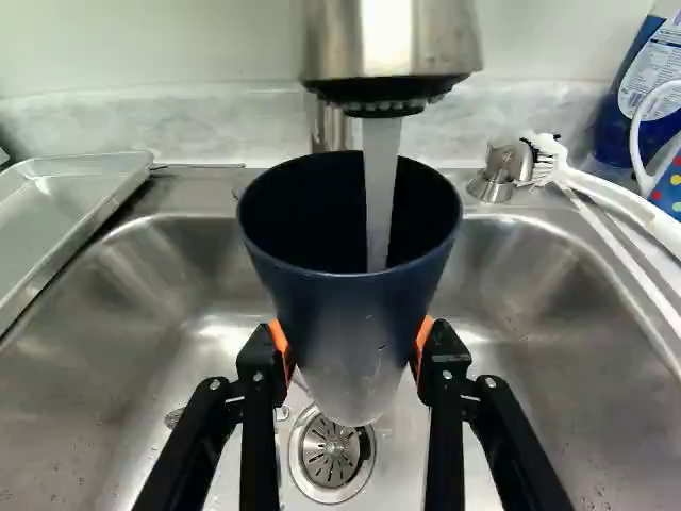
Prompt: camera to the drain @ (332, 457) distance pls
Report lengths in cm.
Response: The depth is 32.4 centimetres.

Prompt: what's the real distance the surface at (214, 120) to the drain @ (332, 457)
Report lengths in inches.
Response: I get 18.7 inches.

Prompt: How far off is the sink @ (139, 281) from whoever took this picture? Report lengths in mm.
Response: Its depth is about 310 millimetres.

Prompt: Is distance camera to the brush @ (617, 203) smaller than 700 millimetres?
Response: Yes

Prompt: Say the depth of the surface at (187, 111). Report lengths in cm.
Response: 33.7 centimetres, roughly.

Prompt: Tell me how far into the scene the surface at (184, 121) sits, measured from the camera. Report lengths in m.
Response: About 0.345 metres from the camera.

